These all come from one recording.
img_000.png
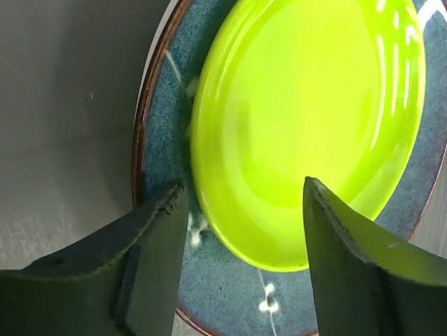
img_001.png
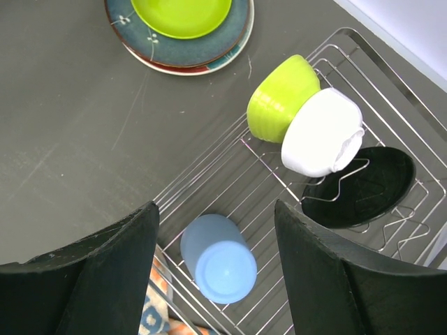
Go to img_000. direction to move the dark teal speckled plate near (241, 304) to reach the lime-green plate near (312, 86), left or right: right
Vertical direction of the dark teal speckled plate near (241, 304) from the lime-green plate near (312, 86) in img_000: down
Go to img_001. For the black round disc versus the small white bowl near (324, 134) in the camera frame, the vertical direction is down.
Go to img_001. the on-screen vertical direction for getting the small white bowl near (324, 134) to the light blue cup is down
